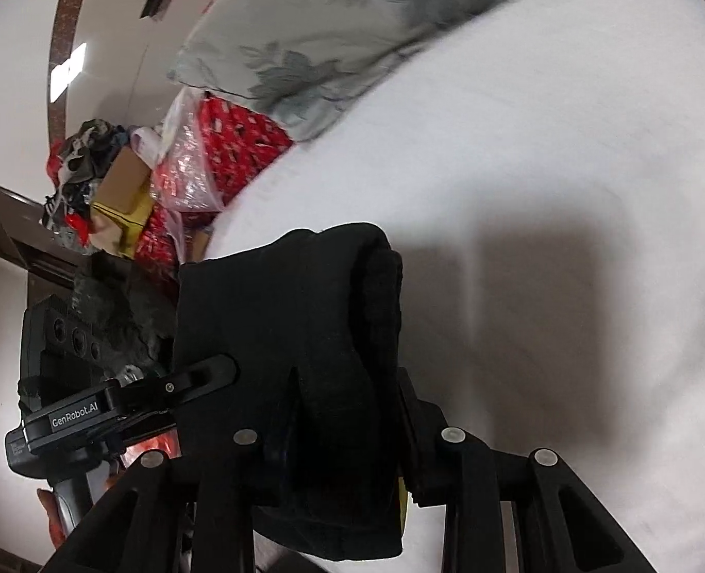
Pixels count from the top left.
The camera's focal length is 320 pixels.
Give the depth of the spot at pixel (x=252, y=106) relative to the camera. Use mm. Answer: ~407 millimeters
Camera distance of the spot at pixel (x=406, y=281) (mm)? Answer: ~202 millimeters
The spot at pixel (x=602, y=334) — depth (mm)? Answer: ~104 millimeters
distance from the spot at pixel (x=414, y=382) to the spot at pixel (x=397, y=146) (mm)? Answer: ~200 millimeters
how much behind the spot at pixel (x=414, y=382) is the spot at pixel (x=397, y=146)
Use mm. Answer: ~89 millimeters
